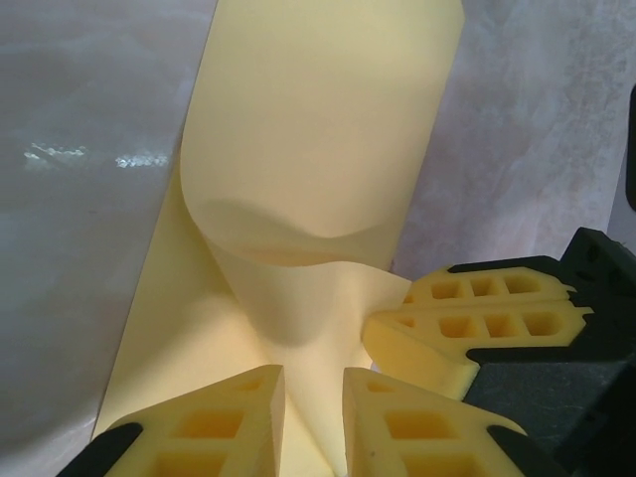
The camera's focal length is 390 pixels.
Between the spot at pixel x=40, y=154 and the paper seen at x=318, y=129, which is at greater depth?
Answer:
The paper seen at x=318, y=129.
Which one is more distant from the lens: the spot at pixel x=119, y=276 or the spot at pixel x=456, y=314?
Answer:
The spot at pixel x=456, y=314.
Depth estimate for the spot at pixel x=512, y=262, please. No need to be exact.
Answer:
~14 cm.
